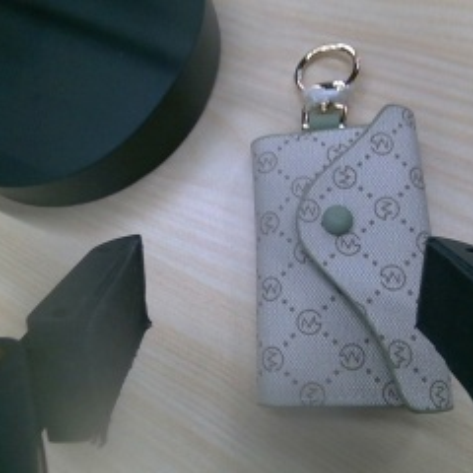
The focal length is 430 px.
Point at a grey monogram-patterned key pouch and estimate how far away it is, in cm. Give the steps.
Location: (345, 355)
Edge pixels: (348, 128), (354, 404)
Size in the image = √((354 - 348)² + (404 - 128)²) = 276 px
Physical size ≈ 9.7 cm
Depth = focal length × physical size / size in the image = 430 × 9.7 / 276 = 15.1 cm
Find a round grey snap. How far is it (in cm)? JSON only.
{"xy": [337, 217], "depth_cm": 14.3}
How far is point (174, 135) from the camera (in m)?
0.184
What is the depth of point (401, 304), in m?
0.136
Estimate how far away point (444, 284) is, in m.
0.088
